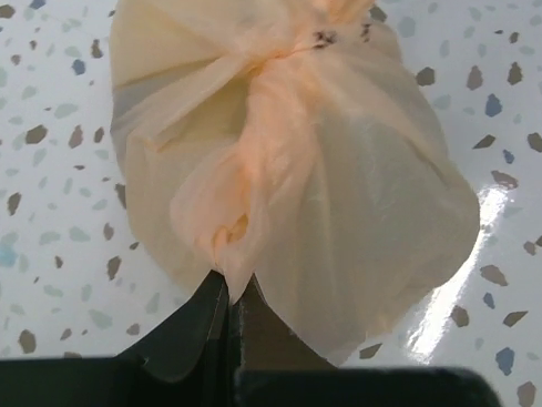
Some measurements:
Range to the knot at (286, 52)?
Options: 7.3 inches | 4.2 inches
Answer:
7.3 inches
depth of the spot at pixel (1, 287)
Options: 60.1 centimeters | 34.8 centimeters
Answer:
34.8 centimeters
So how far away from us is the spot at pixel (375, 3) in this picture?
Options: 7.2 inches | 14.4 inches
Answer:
14.4 inches
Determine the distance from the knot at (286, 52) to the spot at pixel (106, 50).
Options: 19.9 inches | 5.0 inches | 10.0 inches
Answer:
10.0 inches
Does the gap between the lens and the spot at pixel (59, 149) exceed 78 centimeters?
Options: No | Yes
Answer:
No
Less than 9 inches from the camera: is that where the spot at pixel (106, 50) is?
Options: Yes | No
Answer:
No
